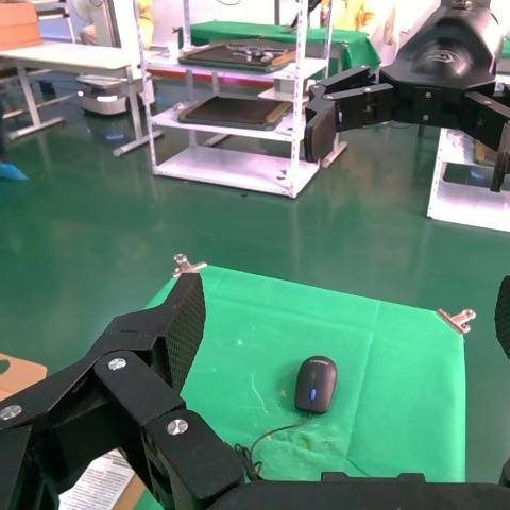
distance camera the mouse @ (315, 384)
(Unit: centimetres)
Approximately 68.8 cm.

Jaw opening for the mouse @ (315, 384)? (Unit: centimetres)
Looks like 5.9 cm.

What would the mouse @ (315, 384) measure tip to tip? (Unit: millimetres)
I'd guess 85 mm.

